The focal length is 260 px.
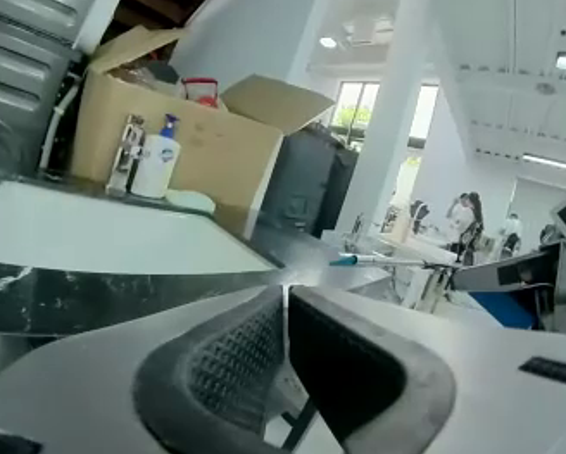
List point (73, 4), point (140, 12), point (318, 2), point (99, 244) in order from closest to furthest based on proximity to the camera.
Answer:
point (99, 244), point (73, 4), point (318, 2), point (140, 12)

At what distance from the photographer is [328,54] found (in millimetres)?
3134

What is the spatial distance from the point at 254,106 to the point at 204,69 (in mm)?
1058

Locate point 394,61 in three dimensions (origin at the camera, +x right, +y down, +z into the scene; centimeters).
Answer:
(89.0, -125.6, 166.0)

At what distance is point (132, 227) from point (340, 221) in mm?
1660

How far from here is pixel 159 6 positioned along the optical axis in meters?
1.575

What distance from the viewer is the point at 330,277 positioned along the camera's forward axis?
1.703ft

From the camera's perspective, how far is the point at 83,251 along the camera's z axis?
306 mm

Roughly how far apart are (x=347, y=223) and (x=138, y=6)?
8.329 ft

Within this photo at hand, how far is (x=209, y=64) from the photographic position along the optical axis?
5.451 ft

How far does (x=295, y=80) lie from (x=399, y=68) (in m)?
1.068

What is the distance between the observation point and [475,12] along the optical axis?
1679 mm

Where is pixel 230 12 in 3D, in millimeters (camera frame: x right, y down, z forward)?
(-433, -1670, 1590)

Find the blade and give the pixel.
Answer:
(397, 261)

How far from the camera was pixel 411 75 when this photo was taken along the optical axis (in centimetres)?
158.4

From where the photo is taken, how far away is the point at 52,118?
608 mm

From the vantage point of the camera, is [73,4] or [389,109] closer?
[73,4]

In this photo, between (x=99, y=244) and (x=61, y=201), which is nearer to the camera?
(x=99, y=244)
